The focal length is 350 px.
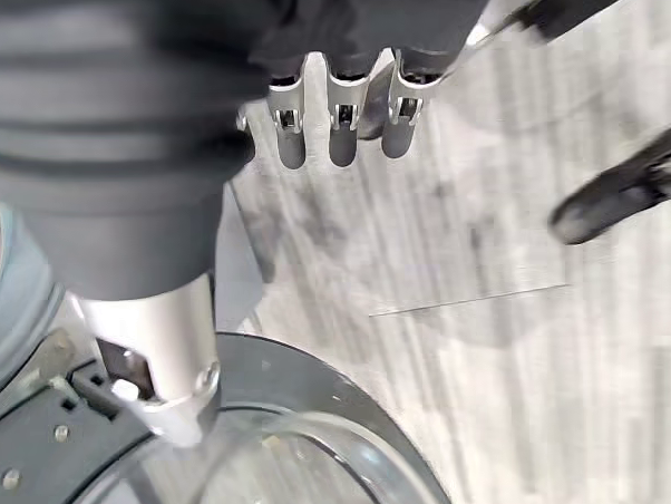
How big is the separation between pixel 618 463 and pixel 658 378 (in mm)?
214

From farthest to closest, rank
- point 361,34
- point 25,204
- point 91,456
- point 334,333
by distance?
point 334,333 → point 91,456 → point 361,34 → point 25,204

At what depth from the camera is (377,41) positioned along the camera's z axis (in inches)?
3.18

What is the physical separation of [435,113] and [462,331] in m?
0.393

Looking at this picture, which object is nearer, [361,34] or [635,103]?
[361,34]

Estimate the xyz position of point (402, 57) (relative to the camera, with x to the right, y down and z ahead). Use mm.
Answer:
(20, -58, 109)

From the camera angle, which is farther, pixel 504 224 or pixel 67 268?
pixel 504 224

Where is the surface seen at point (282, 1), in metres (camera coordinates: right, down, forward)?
(-0.009, -0.044, 0.063)

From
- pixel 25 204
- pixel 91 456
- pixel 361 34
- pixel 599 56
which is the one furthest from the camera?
pixel 599 56

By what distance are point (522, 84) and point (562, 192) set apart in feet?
0.567

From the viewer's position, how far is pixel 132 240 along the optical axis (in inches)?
2.35

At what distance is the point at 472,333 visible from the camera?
26.52 inches

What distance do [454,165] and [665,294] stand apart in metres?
0.393

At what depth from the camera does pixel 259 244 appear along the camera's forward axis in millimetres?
700

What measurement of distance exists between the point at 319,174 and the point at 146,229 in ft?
1.902

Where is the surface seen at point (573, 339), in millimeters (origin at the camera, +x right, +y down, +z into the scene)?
(417, 154, 639)

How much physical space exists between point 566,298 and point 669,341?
0.181 m

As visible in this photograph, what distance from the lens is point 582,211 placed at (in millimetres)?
563

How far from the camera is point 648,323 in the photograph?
1.977 feet

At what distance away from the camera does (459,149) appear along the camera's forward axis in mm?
566

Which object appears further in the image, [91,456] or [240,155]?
[91,456]

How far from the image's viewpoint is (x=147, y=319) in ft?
0.245

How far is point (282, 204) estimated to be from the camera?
0.654m
